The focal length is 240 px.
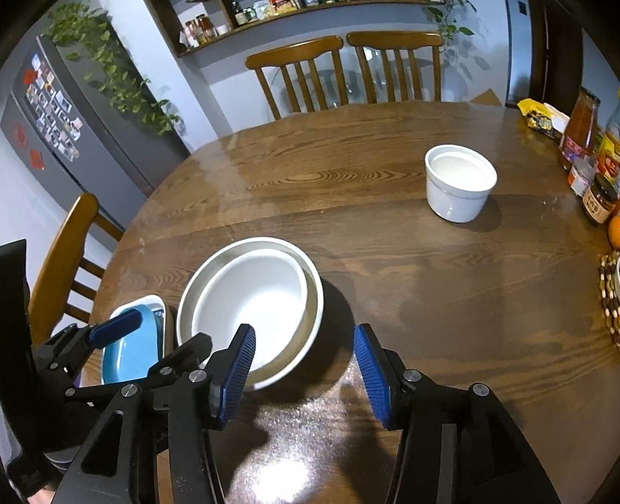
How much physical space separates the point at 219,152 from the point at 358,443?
0.56m

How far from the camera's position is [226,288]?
226 mm

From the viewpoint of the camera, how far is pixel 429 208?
264 mm

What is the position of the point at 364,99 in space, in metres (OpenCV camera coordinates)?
(0.276, -0.781, 1.039)

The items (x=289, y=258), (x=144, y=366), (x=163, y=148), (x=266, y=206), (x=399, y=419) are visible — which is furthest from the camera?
(x=163, y=148)

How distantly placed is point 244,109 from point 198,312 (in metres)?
1.34

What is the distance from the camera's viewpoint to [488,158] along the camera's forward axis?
289 millimetres

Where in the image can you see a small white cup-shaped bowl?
[460, 182]

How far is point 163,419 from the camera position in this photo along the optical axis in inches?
2.36

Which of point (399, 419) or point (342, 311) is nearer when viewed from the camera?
point (399, 419)

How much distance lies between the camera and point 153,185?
3.343 feet

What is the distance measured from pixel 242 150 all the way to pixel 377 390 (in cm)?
49.5

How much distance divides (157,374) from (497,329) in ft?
0.86

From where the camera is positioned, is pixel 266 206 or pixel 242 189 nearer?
pixel 266 206

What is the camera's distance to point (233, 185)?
0.39 m

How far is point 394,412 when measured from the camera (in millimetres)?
62

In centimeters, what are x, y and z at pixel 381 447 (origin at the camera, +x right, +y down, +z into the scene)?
(5.9, 15.7, 14.3)

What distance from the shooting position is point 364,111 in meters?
0.44
